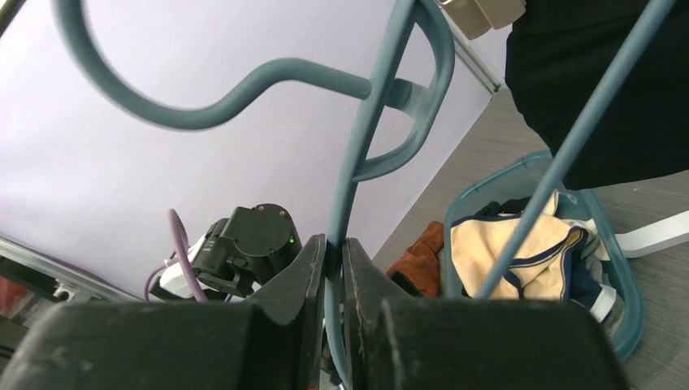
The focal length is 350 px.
Input: In this picture, how far from the camera is point (260, 249)? Roughly is fine.
Output: 12 inches.
Input: How far away from the viewer does point (373, 39) sit? Roughly is fine.
Output: 34 inches.
Input: How far back from the lens is point (504, 186)? Roughly is fine.
Output: 26 inches.
Input: which one closer to camera, point (676, 216) or point (637, 294)?
Output: Point (637, 294).
Input: Estimate the real-world distance between point (504, 186) and point (87, 249). Roughly is fine.
Output: 36 inches.
Input: How far away does point (49, 208) sit from the point where this was shot? Roughly is fine.
Output: 30 inches.
Input: What depth does the camera see point (87, 249) at? Roughly is fine.
Output: 31 inches.
